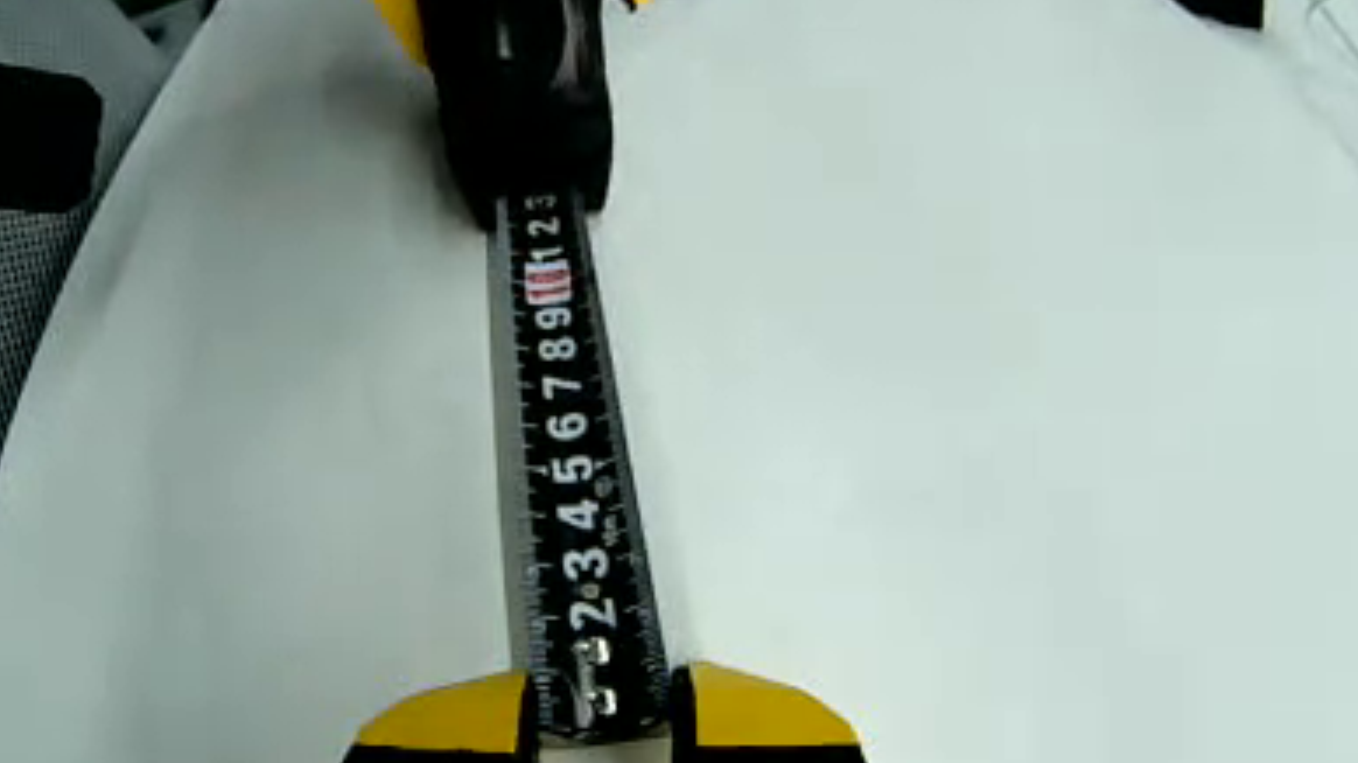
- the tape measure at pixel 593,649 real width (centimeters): 2.4
